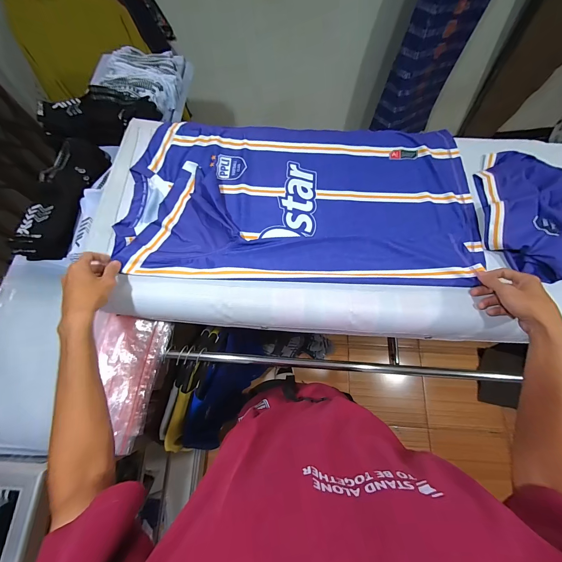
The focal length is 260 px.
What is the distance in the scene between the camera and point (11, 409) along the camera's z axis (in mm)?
544

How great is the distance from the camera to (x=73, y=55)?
100.2 centimetres

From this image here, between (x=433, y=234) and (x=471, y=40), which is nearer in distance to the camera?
(x=433, y=234)

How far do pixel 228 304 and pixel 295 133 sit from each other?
1.474 ft

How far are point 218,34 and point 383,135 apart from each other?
1.23 meters

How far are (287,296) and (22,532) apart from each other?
54.5 cm

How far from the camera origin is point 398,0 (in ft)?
3.85

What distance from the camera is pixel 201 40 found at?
129.4 cm

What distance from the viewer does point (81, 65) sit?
1.03m

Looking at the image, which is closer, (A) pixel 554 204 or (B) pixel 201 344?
(A) pixel 554 204

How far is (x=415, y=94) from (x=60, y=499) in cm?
183.7

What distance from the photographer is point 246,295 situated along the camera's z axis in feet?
1.66

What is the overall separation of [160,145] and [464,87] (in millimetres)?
1804

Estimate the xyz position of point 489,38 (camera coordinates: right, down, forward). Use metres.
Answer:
(1.054, -1.225, 1.331)

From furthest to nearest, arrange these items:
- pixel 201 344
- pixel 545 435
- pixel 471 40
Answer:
pixel 471 40
pixel 201 344
pixel 545 435

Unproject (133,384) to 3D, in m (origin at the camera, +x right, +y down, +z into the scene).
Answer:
(-0.318, 0.224, 0.570)

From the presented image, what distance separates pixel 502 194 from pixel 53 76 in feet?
5.09

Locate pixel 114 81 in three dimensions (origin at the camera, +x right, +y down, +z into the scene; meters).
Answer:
(-0.448, -0.537, 0.711)

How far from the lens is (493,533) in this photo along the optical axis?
18.5 centimetres

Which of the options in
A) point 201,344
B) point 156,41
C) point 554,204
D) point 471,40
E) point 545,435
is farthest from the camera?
point 471,40

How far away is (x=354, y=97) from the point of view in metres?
1.51

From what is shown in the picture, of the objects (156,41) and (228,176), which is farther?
(156,41)

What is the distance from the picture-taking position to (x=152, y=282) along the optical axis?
0.51 m
